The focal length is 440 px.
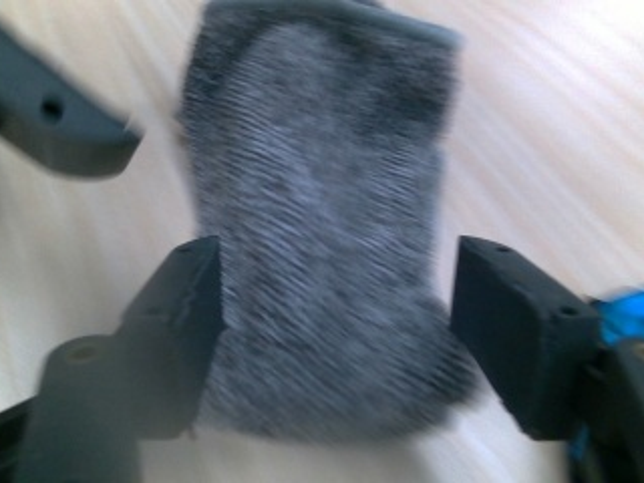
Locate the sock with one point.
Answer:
(316,202)

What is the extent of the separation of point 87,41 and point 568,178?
230 millimetres

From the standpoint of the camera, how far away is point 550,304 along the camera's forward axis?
69mm

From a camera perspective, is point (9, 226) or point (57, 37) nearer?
point (9, 226)

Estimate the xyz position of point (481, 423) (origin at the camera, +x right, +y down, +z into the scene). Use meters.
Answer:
(0.049, 0.056, 0.136)

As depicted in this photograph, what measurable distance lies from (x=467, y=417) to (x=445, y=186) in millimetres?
85

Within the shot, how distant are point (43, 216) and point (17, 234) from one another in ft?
0.038

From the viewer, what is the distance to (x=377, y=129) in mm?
147

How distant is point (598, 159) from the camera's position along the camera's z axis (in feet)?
0.594

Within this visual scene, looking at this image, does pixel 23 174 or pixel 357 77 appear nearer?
pixel 357 77

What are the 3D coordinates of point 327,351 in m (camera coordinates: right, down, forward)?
(0.001, 0.026, 0.104)

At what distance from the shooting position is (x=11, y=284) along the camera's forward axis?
0.154 metres

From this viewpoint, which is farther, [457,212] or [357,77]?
[457,212]

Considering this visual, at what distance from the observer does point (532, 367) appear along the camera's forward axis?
7.0 centimetres

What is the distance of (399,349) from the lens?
0.106 m

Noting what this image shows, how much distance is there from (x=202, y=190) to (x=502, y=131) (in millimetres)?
126

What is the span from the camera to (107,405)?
0.051 metres

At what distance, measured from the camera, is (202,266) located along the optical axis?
8.2 centimetres
